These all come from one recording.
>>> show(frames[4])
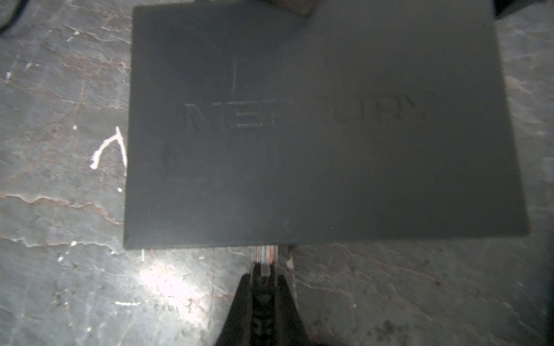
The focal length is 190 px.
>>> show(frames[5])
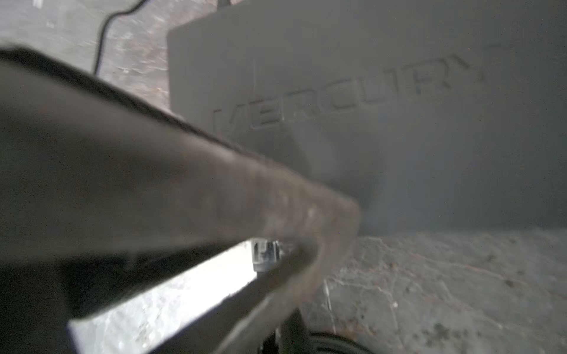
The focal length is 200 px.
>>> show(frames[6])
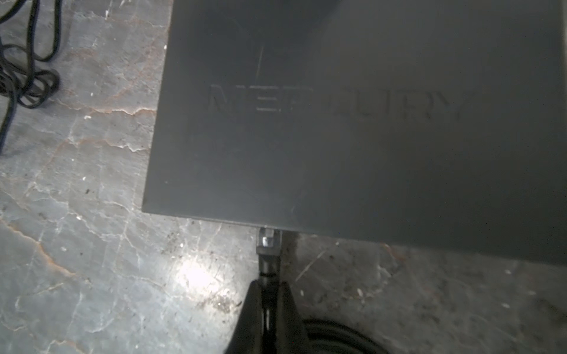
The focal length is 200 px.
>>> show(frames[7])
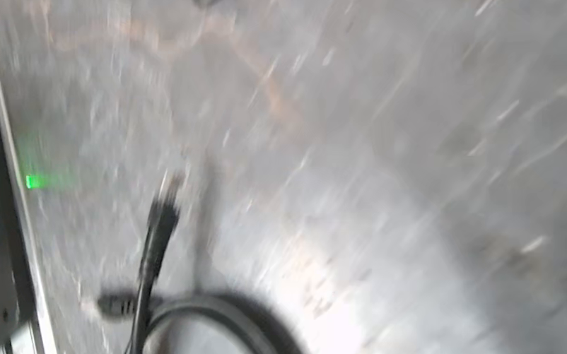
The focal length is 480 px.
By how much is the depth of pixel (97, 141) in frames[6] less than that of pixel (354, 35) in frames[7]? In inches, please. 2.7 inches
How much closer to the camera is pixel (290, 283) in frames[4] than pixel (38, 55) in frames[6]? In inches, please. 1.6 inches
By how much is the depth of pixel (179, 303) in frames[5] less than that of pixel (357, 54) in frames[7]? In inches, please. 2.9 inches
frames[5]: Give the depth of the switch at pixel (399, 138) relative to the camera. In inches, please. 3.0 inches
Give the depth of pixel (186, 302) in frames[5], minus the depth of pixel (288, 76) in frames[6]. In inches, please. 1.1 inches
